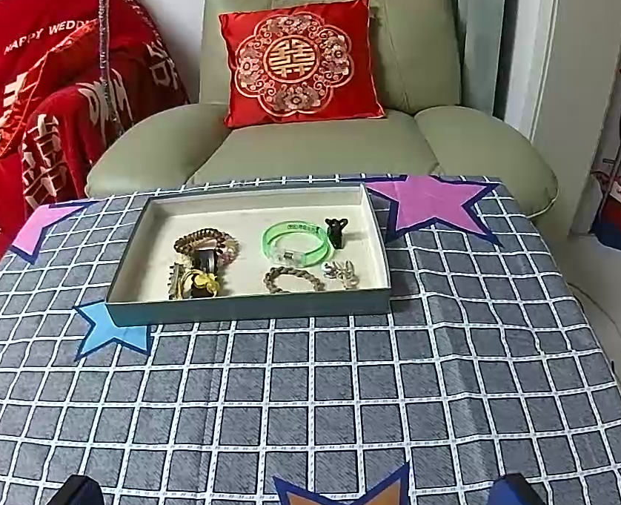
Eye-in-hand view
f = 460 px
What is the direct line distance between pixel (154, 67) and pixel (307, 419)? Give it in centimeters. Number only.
155.2
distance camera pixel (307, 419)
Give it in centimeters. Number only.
36.4
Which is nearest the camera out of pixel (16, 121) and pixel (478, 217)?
pixel (478, 217)
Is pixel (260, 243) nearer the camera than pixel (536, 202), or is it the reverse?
pixel (260, 243)
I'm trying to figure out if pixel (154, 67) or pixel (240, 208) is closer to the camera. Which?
pixel (240, 208)
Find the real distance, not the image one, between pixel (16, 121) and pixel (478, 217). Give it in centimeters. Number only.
120.3
